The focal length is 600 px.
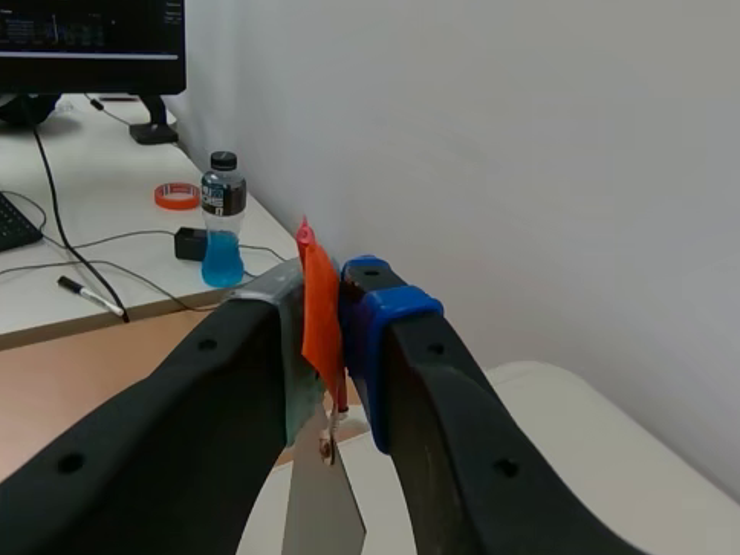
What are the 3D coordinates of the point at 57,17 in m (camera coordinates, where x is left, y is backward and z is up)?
(0.572, -1.098, 0.476)

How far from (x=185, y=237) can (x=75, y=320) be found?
9.08 inches

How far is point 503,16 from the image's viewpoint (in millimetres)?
650

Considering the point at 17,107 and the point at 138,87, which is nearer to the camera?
the point at 138,87

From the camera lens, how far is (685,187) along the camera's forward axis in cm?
52.4

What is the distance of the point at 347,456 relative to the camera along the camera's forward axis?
0.472m

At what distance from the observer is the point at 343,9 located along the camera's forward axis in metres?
0.895

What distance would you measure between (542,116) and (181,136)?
1.185 m

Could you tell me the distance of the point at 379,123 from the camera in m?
0.879

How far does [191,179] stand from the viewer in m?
1.304

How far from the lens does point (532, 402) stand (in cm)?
54.8

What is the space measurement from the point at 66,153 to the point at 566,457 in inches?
49.26

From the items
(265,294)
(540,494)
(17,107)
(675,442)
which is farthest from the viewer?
(17,107)

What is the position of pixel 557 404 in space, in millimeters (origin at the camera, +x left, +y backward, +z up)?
(-174, -550, -118)

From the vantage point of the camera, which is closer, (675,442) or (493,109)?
(675,442)

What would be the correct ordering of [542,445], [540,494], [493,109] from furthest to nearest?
1. [493,109]
2. [542,445]
3. [540,494]

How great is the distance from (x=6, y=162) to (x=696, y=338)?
4.276ft

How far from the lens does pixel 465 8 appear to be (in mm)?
694

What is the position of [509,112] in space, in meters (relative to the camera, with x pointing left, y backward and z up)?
(-0.160, -0.673, 0.189)

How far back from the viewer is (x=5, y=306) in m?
0.877

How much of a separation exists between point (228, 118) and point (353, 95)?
51.1cm

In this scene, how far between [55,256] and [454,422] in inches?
42.00

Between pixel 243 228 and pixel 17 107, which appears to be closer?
pixel 243 228
